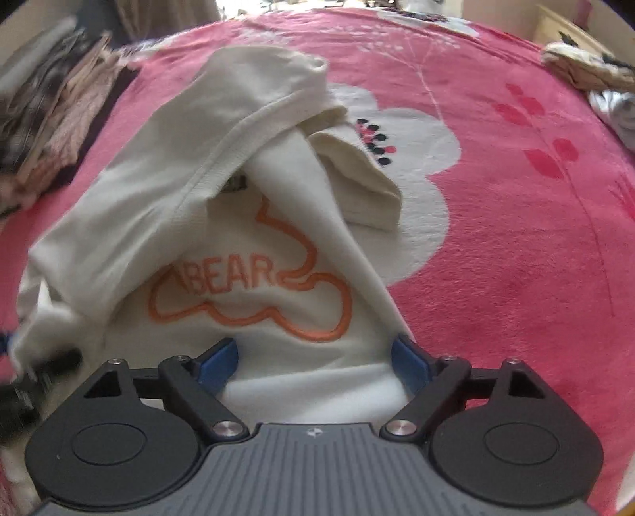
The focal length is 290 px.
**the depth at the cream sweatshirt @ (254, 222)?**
approx. 15 centimeters

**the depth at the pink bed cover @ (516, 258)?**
approx. 17 centimeters

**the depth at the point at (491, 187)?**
approx. 20 centimeters

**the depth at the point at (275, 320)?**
approx. 14 centimeters

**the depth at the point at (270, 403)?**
approx. 13 centimeters

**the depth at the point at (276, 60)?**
approx. 19 centimeters

